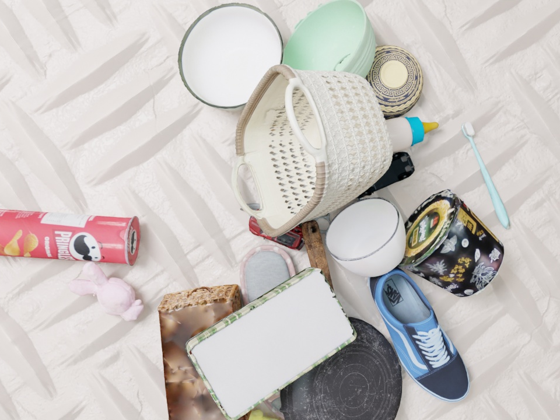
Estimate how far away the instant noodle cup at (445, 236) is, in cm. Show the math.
Edge pixels: (411, 214), (485, 287)
Real size across the line of sight ~ 15.2 cm
Size in pixels = sqrt((485 - 411)**2 + (287 - 214)**2) = 104 px
Focal length ~ 540 px
Distance from the camera = focal length * real size / size in pixels = 540 * 15.2 / 104 = 78.9 cm
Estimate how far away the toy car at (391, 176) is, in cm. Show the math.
Edge pixels: (358, 196), (414, 170)
Real size across the line of sight ~ 9.4 cm
Size in pixels = sqrt((414 - 358)**2 + (196 - 170)**2) = 62 px
Distance from the camera = focal length * real size / size in pixels = 540 * 9.4 / 62 = 81.9 cm
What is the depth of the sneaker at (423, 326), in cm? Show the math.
Edge pixels: (382, 275), (456, 401)
Real size across the line of sight ~ 21.6 cm
Size in pixels = sqrt((456 - 382)**2 + (401 - 275)**2) = 146 px
Distance from the camera = focal length * real size / size in pixels = 540 * 21.6 / 146 = 79.9 cm
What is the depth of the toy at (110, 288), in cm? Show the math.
Edge pixels: (73, 279), (136, 318)
Real size across the line of sight ~ 10.8 cm
Size in pixels = sqrt((136 - 73)**2 + (318 - 279)**2) = 74 px
Distance from the camera = focal length * real size / size in pixels = 540 * 10.8 / 74 = 78.8 cm
